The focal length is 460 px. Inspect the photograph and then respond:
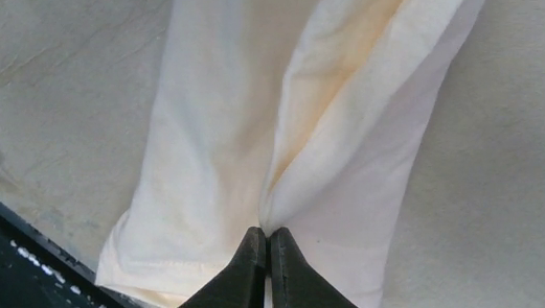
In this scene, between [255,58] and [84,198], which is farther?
[84,198]

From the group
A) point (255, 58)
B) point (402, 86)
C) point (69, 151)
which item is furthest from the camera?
point (69, 151)

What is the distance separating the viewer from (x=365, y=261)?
0.195 meters

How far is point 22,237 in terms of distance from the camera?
229mm

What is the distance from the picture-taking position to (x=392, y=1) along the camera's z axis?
6.50 inches

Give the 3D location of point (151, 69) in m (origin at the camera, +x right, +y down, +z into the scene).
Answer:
(-0.050, -0.034, 0.190)

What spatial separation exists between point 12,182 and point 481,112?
213mm

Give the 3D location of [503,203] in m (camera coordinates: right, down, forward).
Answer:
(0.096, 0.020, 0.186)

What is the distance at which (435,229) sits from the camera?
0.194 meters

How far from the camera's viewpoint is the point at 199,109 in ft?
0.619

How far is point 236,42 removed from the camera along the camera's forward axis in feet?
0.587

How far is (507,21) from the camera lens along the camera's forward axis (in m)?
0.165

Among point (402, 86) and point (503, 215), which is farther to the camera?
point (503, 215)

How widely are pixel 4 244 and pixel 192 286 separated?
0.332 feet

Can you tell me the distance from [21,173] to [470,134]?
0.202 metres

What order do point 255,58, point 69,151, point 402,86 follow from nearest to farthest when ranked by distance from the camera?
1. point 402,86
2. point 255,58
3. point 69,151

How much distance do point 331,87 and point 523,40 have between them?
72mm

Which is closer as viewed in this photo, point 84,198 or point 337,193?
point 337,193

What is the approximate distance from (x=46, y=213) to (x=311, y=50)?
151mm

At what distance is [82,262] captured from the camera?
22.8cm

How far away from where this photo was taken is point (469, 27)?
16.6 cm

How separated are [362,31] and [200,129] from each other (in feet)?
0.246

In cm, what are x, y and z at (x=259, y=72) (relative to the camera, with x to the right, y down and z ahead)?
(-0.5, -3.2, 18.2)
